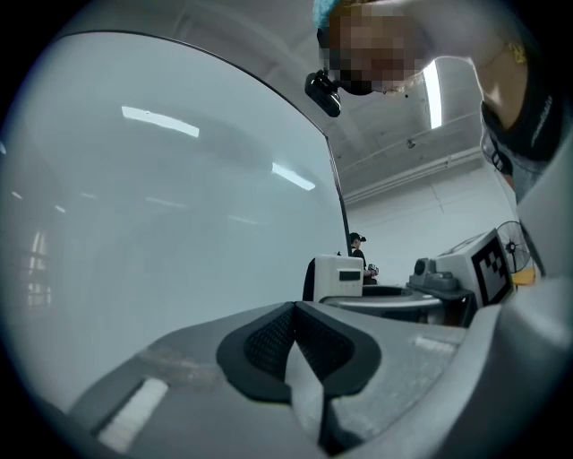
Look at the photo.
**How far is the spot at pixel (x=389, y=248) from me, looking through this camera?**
232.6 cm

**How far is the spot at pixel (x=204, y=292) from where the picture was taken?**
13.6 cm

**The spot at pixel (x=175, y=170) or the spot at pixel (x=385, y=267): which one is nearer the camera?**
The spot at pixel (x=175, y=170)

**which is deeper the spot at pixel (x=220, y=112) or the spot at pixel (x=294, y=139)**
The spot at pixel (x=294, y=139)

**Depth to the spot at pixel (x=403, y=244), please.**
214.0 cm

